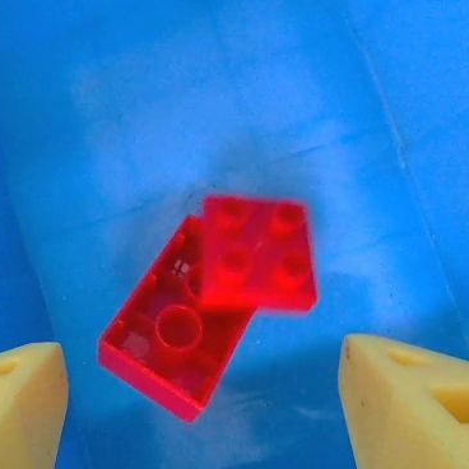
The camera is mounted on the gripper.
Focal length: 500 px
Q1. What sideways direction in this view does the blue bin at column 40, row 55 need to be moved for it to be in line with the gripper?
A1. right

Q2. Compared with the studs-up red lego at column 259, row 265, is the blue bin at column 40, row 55 down or up in the picture?
A2. up

Q3. Relative to the blue bin at column 40, row 55, which way is the studs-up red lego at column 259, row 265 in the photo: right or left?
A3. right

